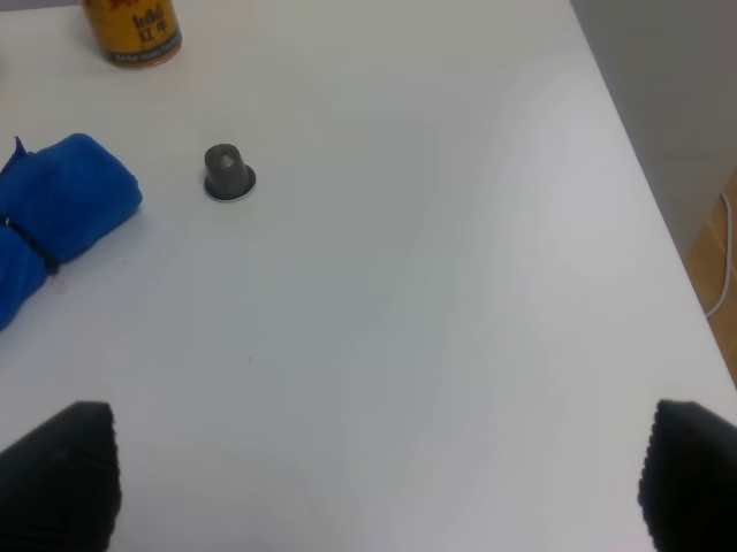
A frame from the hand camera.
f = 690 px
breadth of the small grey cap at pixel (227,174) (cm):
3.5
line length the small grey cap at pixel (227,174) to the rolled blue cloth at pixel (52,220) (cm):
10.9
